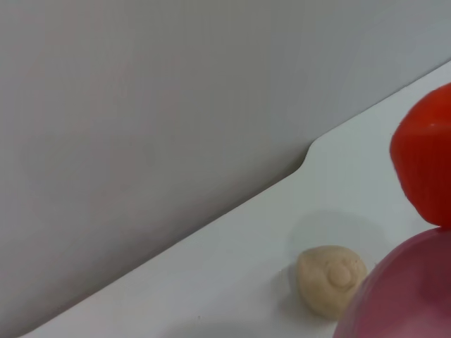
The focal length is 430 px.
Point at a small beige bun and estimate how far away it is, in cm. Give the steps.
Pixel: (330, 278)
Edge pixels: (308, 306), (343, 247)
Apparent size = √((343 - 308)² + (306 - 247)²) = 69 px
Actual size ≈ 5.6 cm
Depth = focal length · actual size / apparent size = 430 · 5.6 / 69 = 34.9 cm
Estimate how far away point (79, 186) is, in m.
0.332
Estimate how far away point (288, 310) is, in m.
0.360
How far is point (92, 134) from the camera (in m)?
0.309
